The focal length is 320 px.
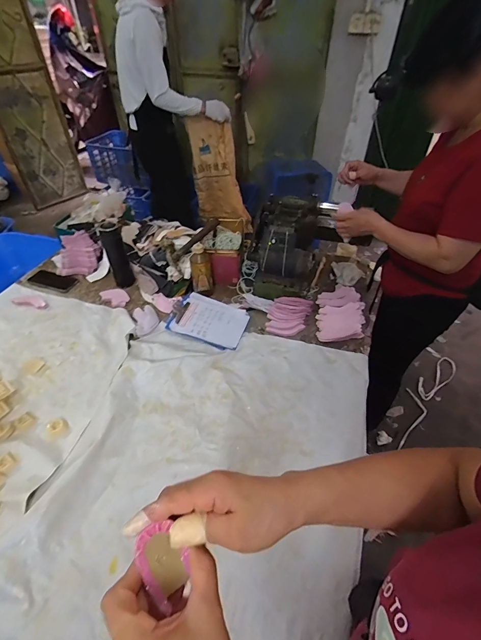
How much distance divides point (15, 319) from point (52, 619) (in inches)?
30.88

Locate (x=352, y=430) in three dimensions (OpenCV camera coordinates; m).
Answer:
(0.261, 0.258, 0.741)

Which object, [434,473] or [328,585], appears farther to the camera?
[328,585]

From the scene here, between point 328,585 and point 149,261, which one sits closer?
point 328,585

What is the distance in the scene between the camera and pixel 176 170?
80.38 inches

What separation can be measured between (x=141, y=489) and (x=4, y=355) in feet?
1.904

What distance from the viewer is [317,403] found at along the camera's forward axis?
2.624 feet

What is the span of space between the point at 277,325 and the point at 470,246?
0.508 meters

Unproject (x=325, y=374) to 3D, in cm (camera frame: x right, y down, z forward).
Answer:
(22.9, 14.6, 85.5)

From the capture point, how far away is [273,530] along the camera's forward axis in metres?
0.258

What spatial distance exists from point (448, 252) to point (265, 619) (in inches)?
31.57

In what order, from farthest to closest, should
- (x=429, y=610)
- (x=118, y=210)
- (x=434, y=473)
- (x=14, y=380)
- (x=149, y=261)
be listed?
(x=118, y=210), (x=149, y=261), (x=14, y=380), (x=434, y=473), (x=429, y=610)

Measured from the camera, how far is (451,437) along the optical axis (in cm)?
141.9

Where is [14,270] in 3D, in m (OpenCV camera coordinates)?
(-1.110, -0.241, 1.552)

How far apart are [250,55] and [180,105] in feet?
2.624

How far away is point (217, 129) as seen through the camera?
1740 mm

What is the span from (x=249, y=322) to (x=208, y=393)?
278 mm

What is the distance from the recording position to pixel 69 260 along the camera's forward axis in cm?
115.1

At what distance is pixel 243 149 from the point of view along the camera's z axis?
8.608 ft

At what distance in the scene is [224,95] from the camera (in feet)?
7.207

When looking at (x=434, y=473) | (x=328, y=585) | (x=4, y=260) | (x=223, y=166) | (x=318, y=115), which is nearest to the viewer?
(x=434, y=473)

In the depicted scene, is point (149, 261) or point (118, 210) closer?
point (149, 261)

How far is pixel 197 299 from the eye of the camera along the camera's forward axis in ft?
3.388
